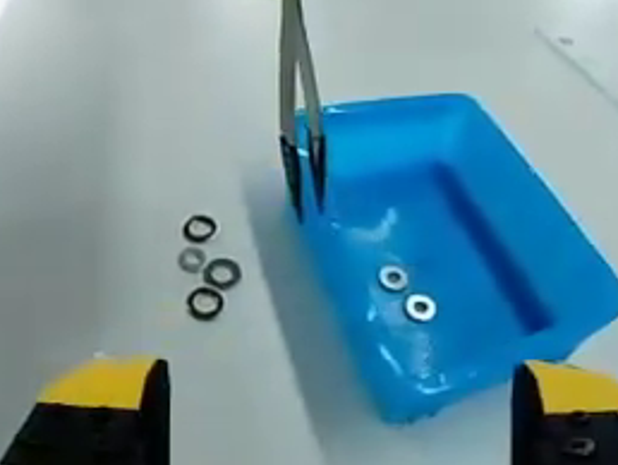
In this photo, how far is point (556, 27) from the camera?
499 mm

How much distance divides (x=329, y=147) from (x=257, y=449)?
170 mm

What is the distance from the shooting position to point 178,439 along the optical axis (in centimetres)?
20.4

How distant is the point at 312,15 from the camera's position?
46.1 cm

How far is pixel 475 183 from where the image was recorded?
298 millimetres

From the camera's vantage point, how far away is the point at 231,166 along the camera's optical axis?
1.032 ft

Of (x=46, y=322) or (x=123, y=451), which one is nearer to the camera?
(x=123, y=451)

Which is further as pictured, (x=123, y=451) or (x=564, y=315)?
(x=564, y=315)

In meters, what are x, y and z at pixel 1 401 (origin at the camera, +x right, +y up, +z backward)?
(-0.145, -0.086, -0.200)

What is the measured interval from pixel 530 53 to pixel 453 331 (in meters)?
0.339

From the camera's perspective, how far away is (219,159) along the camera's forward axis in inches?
12.55

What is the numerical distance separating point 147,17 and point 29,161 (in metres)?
0.211

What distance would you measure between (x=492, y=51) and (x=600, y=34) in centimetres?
19.4

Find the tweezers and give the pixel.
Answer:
(295, 97)

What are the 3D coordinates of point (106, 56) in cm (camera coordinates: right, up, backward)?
(-17.5, 14.3, -38.8)

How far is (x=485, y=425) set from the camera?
0.705 ft

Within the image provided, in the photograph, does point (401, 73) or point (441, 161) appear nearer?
point (441, 161)

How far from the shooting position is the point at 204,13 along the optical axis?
448 millimetres
